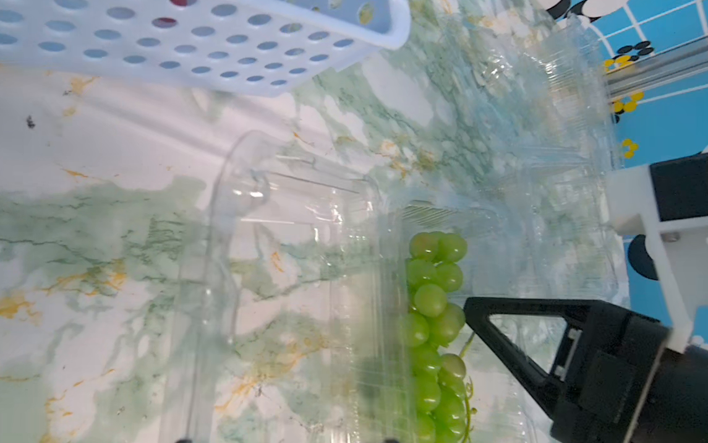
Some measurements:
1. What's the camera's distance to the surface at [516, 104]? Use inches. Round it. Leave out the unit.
20
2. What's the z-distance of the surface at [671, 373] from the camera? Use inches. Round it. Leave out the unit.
9
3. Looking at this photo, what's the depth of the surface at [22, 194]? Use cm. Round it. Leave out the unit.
14
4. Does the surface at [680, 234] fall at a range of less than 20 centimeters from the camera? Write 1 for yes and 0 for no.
0
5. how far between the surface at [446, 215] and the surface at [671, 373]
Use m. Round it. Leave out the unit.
0.17
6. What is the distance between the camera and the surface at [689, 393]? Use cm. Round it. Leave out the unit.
22
